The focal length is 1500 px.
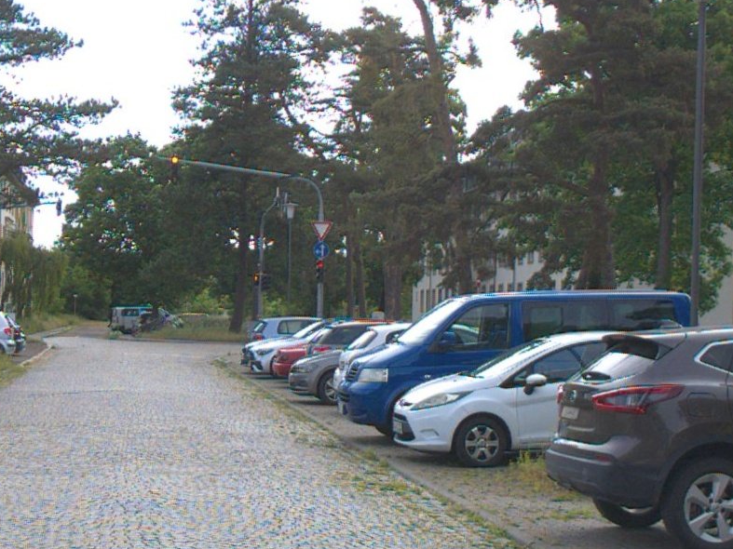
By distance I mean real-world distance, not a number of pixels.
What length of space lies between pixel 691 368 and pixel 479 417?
6.32m

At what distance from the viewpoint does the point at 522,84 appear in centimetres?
4641

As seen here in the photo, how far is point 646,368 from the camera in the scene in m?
11.1

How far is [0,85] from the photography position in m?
65.6

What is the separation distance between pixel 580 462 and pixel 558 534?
77 centimetres

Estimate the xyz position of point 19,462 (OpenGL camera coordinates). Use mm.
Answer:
(-3584, -1867, -15266)

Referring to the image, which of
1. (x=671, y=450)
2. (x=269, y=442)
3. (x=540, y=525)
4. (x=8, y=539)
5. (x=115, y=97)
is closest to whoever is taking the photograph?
(x=8, y=539)

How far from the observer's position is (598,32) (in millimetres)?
45673

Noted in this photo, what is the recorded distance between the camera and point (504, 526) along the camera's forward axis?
12222mm

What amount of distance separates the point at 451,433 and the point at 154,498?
18.6 feet

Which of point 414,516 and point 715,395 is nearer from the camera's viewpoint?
point 715,395

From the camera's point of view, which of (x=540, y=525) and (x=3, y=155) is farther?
(x=3, y=155)

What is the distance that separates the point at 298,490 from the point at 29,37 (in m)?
54.3

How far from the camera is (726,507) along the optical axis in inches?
434

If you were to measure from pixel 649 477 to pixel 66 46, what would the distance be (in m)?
55.6

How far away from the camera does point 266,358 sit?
37.9 metres

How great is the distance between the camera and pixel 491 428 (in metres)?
17.3

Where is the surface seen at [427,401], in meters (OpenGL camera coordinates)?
(0.70, -1.40, -17.55)

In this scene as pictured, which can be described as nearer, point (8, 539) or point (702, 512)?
point (8, 539)

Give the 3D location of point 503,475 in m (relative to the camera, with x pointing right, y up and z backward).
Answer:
(1.41, -2.00, -15.89)

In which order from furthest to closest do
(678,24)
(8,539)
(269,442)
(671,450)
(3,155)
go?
(3,155) > (678,24) > (269,442) > (671,450) > (8,539)

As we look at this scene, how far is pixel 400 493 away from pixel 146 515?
3903 millimetres

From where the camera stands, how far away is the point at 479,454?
17.2 m
